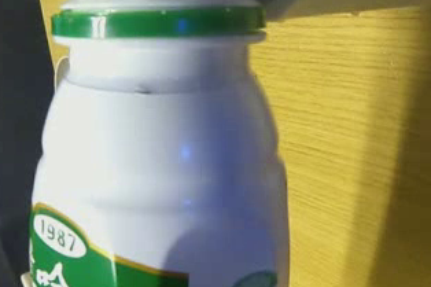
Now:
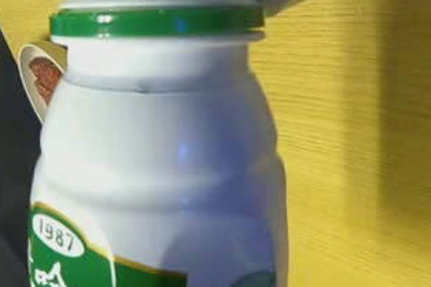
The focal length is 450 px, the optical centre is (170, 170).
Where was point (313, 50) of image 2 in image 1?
[338, 101]
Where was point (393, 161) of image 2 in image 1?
[397, 229]
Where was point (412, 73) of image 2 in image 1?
out of view
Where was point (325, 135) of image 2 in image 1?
[334, 192]
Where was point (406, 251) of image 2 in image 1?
out of view
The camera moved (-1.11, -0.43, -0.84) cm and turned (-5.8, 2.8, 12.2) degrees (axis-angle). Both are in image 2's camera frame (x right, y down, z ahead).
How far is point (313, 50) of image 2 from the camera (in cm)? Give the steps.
In image 1: (338, 101)
Lens distortion: too large to triangulate
Depth by eye ≈ 19.0 cm
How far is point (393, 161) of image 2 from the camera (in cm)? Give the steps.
In image 1: (397, 229)
Lens distortion: too large to triangulate
Depth by eye ≈ 18.5 cm
